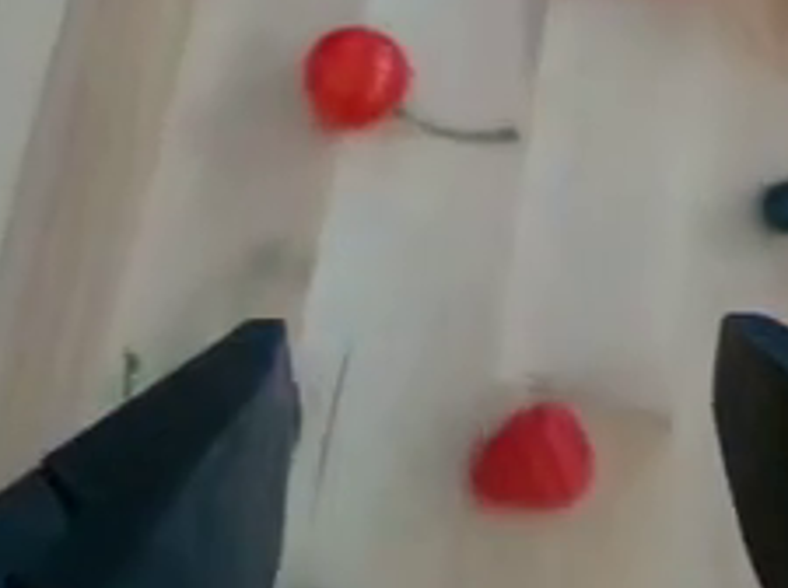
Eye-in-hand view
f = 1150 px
Input: Is the red berry's width under 1 cm? (yes/no)
Output: no
